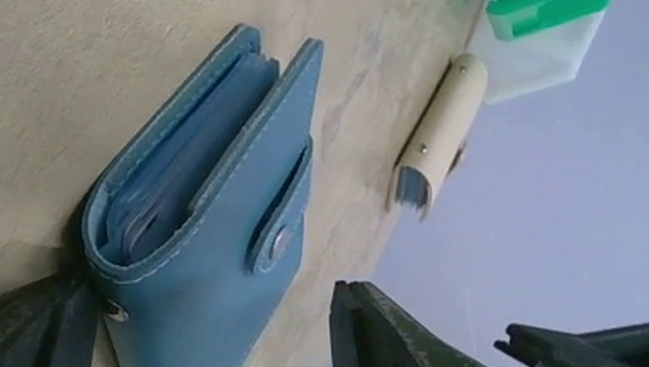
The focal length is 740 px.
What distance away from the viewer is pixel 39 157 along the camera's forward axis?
4.72 inches

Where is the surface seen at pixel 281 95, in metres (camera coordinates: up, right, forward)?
(0.019, -0.010, 0.161)

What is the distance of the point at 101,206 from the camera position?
0.450 feet

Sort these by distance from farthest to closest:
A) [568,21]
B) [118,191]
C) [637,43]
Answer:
[637,43]
[568,21]
[118,191]

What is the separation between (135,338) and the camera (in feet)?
0.494

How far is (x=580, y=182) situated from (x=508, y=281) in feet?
0.349

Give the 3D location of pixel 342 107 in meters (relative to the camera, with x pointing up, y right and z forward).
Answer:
(0.031, 0.006, 0.298)

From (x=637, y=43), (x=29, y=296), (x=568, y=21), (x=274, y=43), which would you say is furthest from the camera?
(x=637, y=43)

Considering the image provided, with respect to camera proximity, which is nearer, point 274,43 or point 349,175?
point 274,43

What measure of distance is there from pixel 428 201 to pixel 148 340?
1.248 feet

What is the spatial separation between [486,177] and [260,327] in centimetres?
50.8

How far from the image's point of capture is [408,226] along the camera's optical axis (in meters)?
0.694

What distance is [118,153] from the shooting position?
14.4 cm

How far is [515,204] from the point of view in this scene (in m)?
0.678

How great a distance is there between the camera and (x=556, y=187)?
673 mm

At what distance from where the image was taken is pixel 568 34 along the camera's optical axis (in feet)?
1.729

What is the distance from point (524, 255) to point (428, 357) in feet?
1.959

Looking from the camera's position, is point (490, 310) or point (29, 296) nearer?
point (29, 296)

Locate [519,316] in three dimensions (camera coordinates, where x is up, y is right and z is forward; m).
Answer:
(-0.117, 0.169, 0.670)

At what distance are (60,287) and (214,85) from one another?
57 millimetres

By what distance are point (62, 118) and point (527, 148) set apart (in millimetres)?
603

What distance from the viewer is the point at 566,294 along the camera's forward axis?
66.4 cm

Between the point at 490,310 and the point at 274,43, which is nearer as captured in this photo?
the point at 274,43
